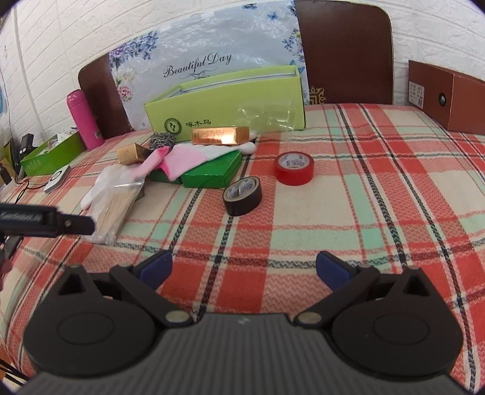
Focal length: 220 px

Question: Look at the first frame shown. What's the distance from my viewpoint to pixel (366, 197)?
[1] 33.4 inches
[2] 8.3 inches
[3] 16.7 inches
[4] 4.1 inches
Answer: 2

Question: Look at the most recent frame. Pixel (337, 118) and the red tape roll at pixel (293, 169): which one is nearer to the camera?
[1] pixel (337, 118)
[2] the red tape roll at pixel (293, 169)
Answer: 2

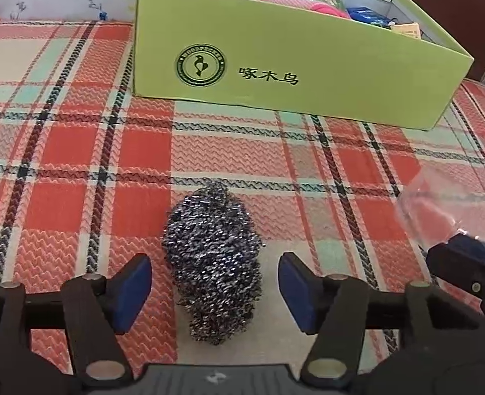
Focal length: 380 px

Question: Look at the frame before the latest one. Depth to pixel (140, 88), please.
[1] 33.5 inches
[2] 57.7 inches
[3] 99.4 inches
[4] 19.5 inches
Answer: 4

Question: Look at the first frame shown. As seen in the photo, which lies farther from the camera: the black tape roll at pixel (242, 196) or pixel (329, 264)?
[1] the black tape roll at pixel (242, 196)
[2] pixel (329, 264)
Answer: 1

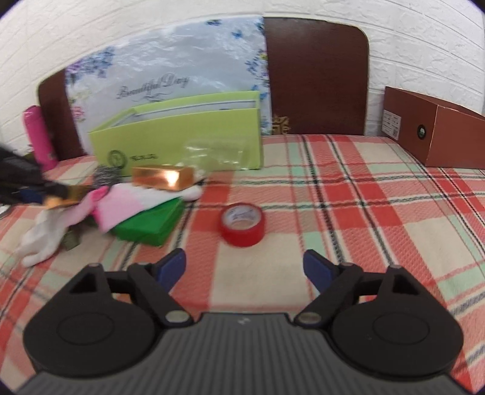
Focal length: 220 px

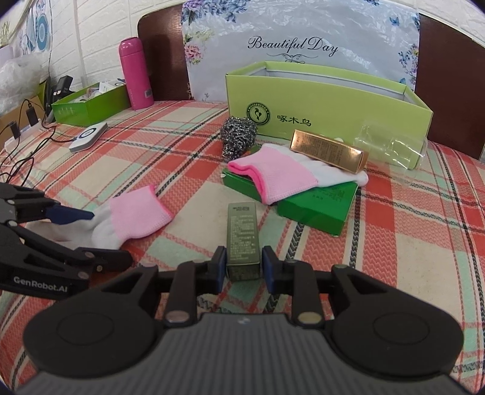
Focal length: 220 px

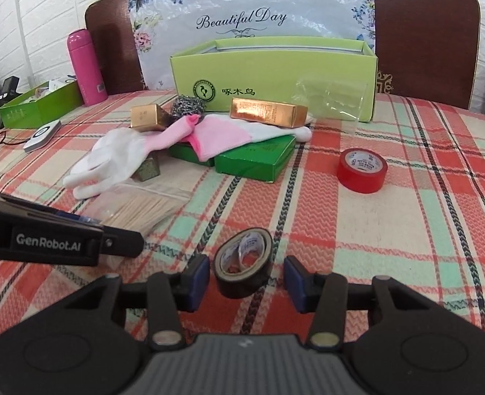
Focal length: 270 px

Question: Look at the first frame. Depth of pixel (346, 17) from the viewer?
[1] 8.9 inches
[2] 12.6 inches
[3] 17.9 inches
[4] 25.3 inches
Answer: 2

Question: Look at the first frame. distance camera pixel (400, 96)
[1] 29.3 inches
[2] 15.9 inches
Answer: 2

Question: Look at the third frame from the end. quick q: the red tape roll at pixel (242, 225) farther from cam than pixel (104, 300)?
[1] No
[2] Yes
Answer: 2

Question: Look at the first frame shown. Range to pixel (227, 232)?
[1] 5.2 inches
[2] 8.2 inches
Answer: 2

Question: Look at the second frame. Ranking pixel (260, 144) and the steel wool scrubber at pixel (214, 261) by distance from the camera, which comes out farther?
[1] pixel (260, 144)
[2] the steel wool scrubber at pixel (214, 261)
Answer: 1

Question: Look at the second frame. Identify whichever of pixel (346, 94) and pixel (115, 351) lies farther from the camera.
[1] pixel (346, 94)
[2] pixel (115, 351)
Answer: 1

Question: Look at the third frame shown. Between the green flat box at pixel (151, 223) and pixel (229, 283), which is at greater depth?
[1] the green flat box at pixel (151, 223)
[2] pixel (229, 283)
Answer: 1

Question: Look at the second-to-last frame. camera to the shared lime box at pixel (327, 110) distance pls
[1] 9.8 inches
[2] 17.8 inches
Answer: 1

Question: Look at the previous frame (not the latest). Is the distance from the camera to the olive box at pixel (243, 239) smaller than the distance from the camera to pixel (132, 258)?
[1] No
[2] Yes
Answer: 2

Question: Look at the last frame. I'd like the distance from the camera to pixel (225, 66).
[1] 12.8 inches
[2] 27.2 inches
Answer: 1

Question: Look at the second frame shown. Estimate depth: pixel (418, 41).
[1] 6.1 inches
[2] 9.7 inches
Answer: 2

